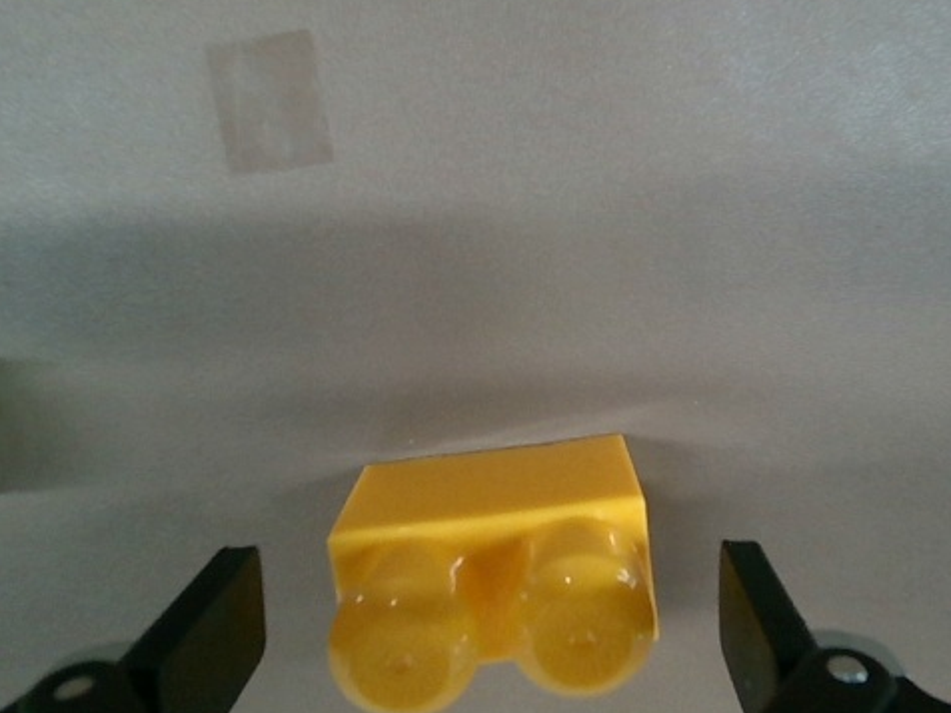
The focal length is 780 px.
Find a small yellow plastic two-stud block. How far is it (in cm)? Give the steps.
Pixel: (486, 556)
Edge pixels: (338, 597), (647, 559)
Size in pixels = sqrt((647 - 338)^2 + (597 - 559)^2) = 311 px
Physical size: about 5.8 cm
Distance from the camera = focal length * physical size / size in pixels = 780 * 5.8 / 311 = 14.5 cm
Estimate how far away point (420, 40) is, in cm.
17.2
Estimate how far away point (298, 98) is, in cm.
17.3
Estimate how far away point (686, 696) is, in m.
0.195
